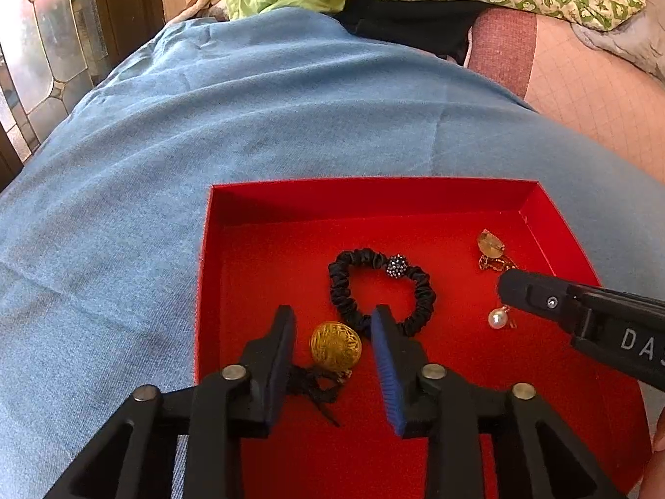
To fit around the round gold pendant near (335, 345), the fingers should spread 2.5 cm.
